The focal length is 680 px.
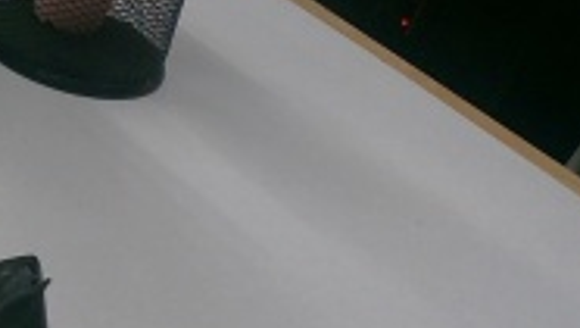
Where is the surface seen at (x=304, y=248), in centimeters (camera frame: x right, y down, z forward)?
(0.5, 3.2, 25.7)

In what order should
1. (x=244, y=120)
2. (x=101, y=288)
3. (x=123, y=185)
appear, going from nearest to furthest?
(x=101, y=288), (x=123, y=185), (x=244, y=120)

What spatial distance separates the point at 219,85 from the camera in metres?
0.352

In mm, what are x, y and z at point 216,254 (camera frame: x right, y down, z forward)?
(-26, 32, 234)

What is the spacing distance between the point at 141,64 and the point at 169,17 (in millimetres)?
23

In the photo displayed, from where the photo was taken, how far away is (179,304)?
20.7 cm

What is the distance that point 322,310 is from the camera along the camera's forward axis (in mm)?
230

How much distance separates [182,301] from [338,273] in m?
0.068

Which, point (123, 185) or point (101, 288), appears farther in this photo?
point (123, 185)

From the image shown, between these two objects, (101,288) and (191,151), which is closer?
(101,288)

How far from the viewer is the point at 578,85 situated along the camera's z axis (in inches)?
63.78

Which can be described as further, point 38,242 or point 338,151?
point 338,151

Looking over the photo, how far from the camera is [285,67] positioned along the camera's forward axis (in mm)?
406

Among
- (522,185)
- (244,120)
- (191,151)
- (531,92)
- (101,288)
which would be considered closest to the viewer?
(101,288)

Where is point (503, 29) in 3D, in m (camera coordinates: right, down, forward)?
(0.536, -0.333, 1.751)

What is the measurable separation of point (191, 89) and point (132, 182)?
0.094m

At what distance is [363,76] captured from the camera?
1.461 feet

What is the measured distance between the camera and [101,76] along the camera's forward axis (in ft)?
0.949

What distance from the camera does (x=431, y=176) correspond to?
35.7cm

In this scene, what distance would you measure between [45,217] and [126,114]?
0.084 meters

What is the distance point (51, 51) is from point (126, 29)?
32mm

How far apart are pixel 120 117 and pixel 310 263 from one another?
10.2 centimetres

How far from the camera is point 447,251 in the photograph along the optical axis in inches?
11.71
